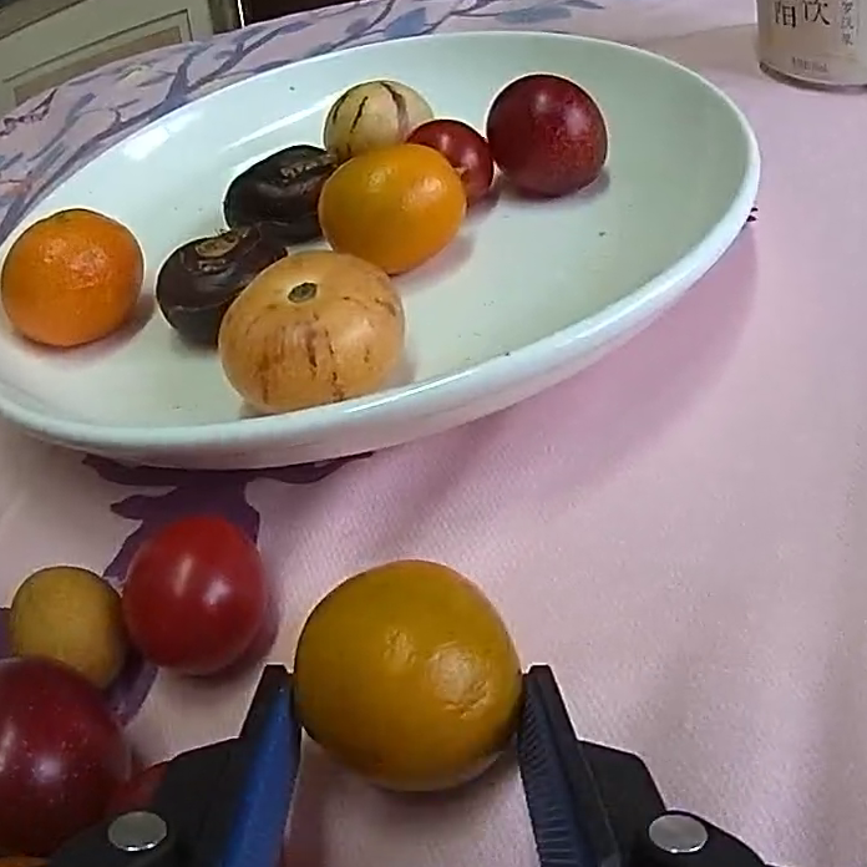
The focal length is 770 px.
Query: If a photographer sorted just the mandarin at (71, 275) and the red apple into near and far layers, would the mandarin at (71, 275) go in the foreground or the background?
Result: The background.
Query: Wedging a spacer between the orange fruit at (407, 674) and the yellow fruit at (67, 624), should it be placed just right or left of the orange fruit at (407, 674) in the image?
Result: Left.
Query: Wedging a spacer between the orange fruit at (407, 674) and the yellow fruit at (67, 624), should it be placed just right or left of the yellow fruit at (67, 624) in the image?
Result: Right.
Query: To hold on to the red apple with a single half-width crop, which side should I cut away, left or right?
Result: Right.
